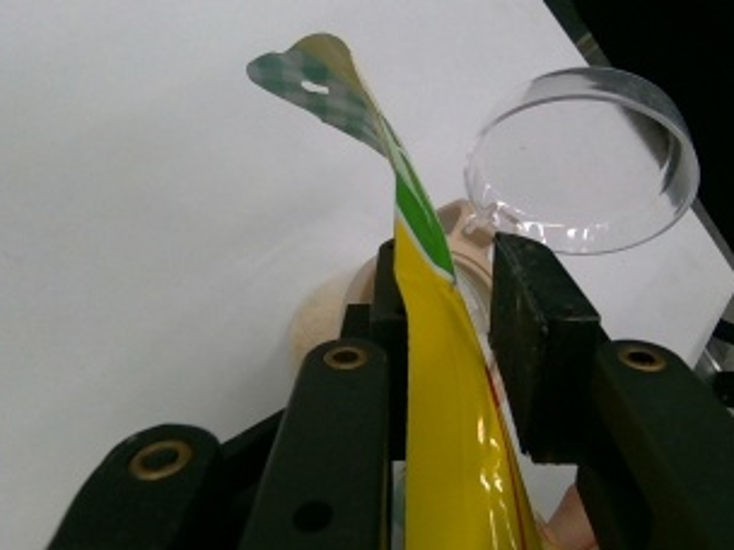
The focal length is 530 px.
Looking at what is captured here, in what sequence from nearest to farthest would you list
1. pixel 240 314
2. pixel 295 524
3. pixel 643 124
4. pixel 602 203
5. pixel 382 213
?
pixel 295 524 → pixel 643 124 → pixel 602 203 → pixel 240 314 → pixel 382 213

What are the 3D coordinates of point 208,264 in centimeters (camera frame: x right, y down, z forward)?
(-7.8, -0.6, 27.0)

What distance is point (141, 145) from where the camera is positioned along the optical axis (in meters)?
0.267

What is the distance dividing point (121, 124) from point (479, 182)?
180 millimetres

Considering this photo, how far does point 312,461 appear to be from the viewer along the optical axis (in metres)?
0.056

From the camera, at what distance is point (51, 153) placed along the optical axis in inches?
9.88

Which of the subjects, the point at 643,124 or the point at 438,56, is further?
the point at 438,56

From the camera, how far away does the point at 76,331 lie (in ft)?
0.792

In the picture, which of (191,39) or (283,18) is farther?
(283,18)

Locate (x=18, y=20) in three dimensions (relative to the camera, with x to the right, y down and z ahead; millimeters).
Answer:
(-162, -119, 256)

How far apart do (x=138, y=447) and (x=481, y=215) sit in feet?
0.578

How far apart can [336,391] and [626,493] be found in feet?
0.131

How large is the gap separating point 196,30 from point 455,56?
17.0cm

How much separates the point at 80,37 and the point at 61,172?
2.79 inches

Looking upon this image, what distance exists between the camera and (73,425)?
0.770ft

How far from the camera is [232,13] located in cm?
30.0

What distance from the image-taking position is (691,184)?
165mm

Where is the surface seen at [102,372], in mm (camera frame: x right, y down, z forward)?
(-117, 44, 243)

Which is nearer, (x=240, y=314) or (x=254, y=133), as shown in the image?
(x=240, y=314)

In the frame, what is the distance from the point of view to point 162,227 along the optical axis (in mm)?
264

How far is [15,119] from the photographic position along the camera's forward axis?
248 mm

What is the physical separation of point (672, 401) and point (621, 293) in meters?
0.357

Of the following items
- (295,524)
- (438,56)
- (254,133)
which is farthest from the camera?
(438,56)
